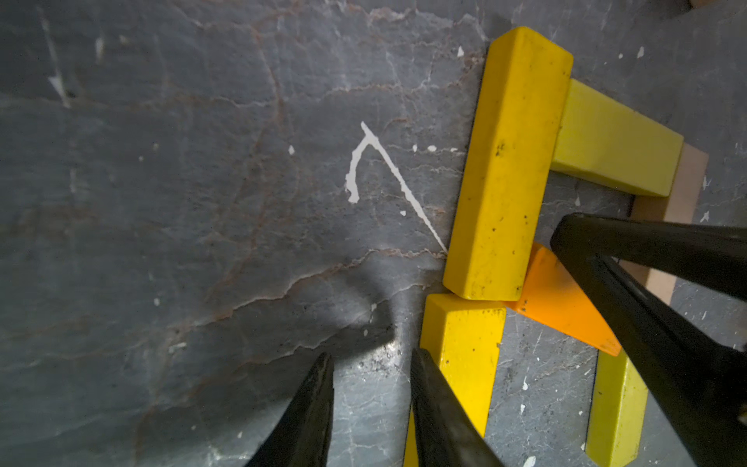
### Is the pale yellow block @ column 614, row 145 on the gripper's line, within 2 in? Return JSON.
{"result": false}

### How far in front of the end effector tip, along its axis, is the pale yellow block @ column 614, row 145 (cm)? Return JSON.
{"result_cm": 5.2}

